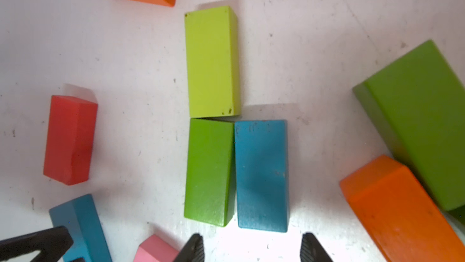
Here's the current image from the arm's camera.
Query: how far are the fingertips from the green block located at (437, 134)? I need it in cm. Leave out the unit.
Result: 8.8
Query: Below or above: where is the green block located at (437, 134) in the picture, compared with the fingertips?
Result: above
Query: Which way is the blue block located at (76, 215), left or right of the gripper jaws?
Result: left
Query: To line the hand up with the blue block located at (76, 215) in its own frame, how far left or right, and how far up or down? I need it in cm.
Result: 13.5 to the left, 4.3 down
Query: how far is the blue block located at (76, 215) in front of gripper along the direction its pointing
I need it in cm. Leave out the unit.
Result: 5.2
